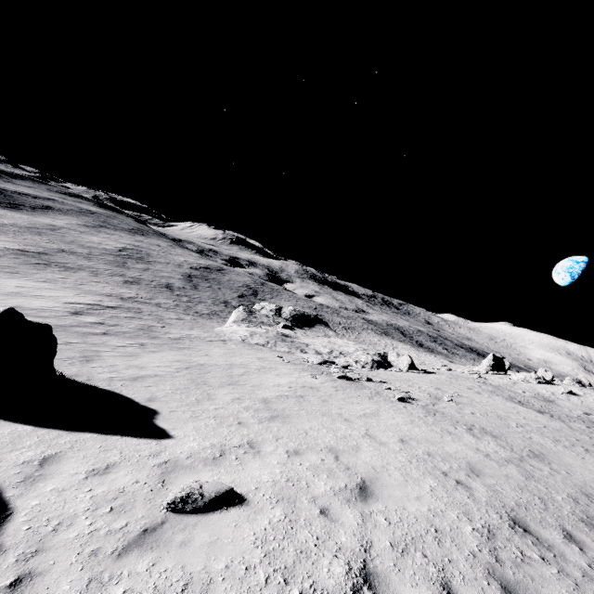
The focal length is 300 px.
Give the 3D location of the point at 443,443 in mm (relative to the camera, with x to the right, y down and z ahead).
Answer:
(4964, 4964, 10086)

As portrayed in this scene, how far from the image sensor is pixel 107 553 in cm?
378

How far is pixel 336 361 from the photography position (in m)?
32.6

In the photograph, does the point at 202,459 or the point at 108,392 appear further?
the point at 108,392

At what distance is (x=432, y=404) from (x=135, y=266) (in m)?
68.0

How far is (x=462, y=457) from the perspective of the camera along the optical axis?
912 cm

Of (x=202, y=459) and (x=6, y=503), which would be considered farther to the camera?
(x=202, y=459)

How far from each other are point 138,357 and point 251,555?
13.2 meters

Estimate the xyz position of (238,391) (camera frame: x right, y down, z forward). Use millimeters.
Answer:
(-2456, 3925, 12375)

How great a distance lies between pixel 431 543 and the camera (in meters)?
4.94

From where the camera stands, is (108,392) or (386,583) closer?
(386,583)

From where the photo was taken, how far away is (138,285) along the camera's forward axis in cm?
5225

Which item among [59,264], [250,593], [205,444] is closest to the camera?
[250,593]

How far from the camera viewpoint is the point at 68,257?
184ft

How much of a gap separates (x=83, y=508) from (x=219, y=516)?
2.04 meters

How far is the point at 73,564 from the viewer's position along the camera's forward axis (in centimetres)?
356

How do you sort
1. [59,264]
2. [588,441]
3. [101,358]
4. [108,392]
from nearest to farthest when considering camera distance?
1. [108,392]
2. [101,358]
3. [588,441]
4. [59,264]

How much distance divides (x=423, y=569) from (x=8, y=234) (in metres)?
82.9

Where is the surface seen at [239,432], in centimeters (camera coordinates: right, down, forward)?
(-158, 377, 824)

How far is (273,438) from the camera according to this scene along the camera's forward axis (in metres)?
8.23

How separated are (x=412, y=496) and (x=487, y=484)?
9.00 ft

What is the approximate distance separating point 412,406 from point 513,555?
9.92 metres

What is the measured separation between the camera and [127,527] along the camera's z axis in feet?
14.0
